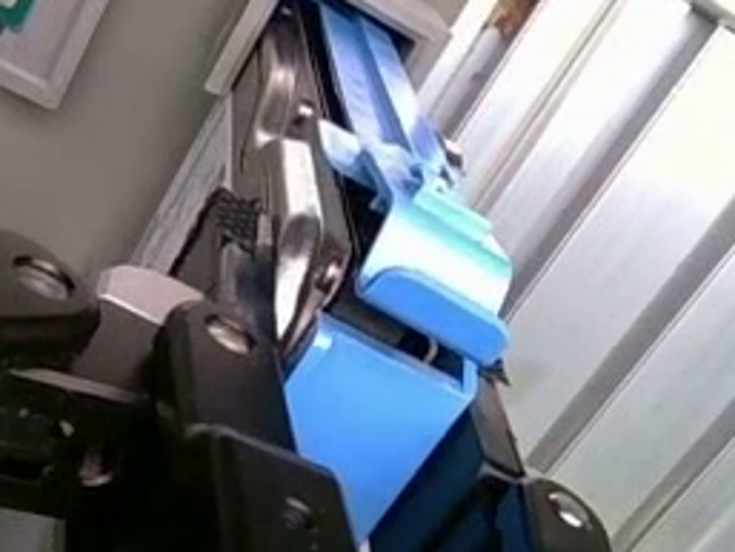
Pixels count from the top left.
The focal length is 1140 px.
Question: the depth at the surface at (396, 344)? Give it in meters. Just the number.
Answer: 0.134

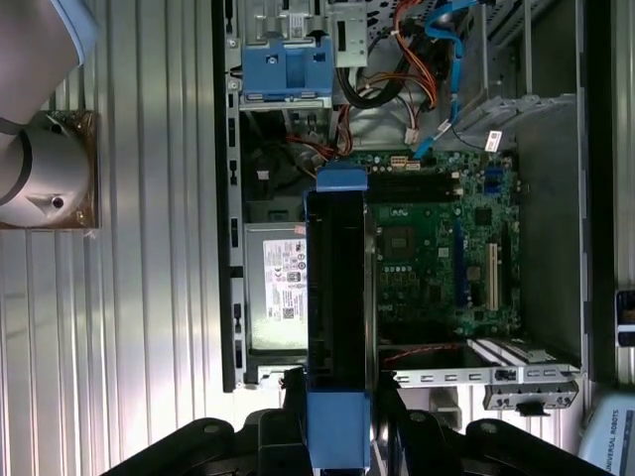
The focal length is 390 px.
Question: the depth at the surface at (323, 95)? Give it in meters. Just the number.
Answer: 0.361

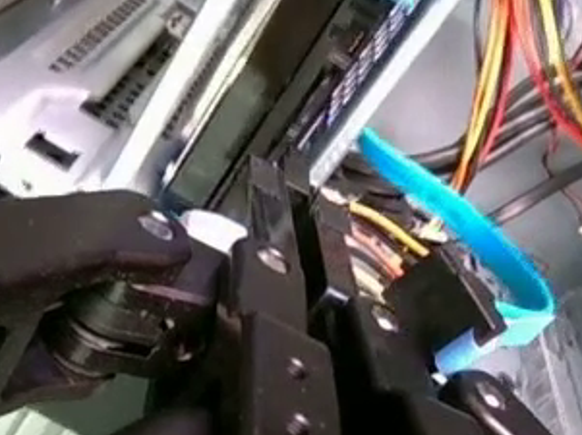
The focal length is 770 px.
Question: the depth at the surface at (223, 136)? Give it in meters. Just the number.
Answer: 0.170

